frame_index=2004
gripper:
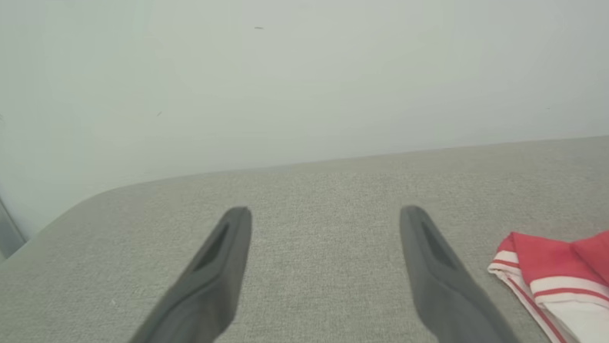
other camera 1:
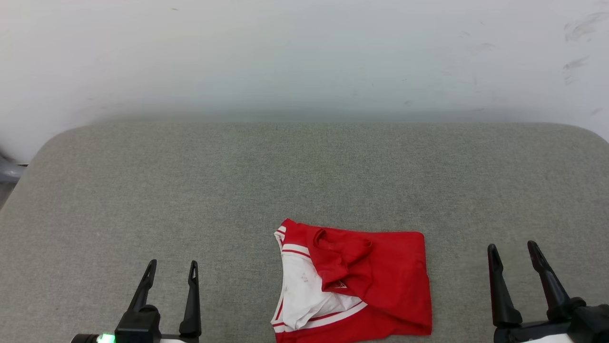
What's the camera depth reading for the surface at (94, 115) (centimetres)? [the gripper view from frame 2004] 72.7
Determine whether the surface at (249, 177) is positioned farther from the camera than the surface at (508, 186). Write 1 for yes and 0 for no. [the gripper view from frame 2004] 1
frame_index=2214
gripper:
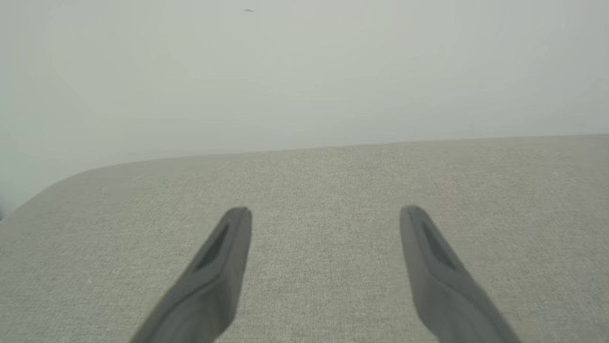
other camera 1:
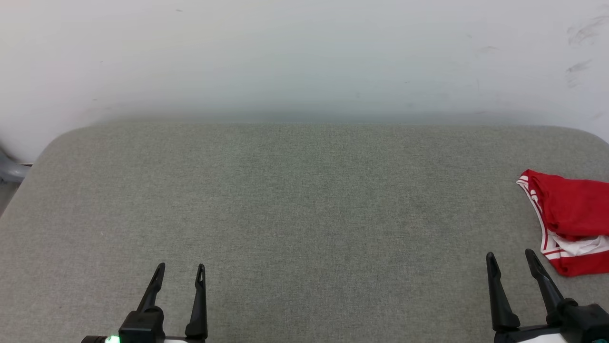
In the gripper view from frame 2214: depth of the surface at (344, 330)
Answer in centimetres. 23.1
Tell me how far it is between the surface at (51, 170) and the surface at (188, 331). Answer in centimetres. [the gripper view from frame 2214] 86.7
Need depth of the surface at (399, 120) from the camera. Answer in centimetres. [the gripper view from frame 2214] 67.6
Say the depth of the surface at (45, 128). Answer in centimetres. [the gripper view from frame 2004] 75.0
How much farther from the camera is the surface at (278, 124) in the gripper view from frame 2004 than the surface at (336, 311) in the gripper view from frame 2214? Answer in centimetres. 45.2
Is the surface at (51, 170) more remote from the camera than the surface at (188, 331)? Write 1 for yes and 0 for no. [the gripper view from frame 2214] 1
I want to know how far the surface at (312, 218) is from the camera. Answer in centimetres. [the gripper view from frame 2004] 36.9
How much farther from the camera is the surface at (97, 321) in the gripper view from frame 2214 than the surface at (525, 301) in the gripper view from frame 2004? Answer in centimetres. 3.7
